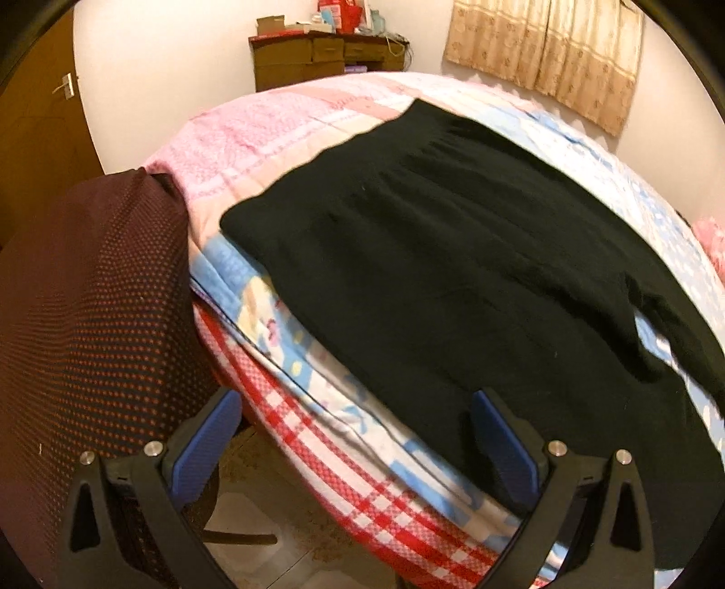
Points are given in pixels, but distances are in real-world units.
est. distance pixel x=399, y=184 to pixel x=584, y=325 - 0.153 m
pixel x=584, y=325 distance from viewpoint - 0.123 m
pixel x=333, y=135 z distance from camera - 0.218 m
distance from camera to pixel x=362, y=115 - 0.243 m
